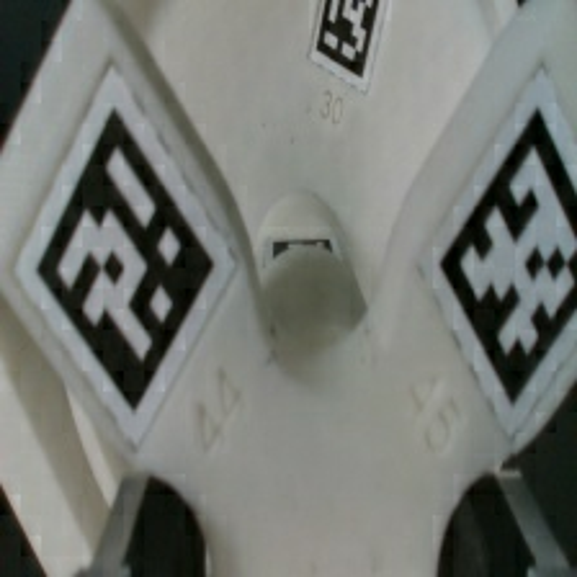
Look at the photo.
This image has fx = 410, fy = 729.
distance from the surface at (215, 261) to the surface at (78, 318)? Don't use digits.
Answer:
twenty-two millimetres
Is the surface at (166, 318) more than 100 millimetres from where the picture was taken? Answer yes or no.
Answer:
no
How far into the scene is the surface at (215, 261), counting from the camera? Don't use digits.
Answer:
sixty-three millimetres
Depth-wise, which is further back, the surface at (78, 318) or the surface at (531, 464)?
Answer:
the surface at (531, 464)
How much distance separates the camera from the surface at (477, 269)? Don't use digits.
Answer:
sixty-three millimetres
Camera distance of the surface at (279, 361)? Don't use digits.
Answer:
sixty-eight millimetres
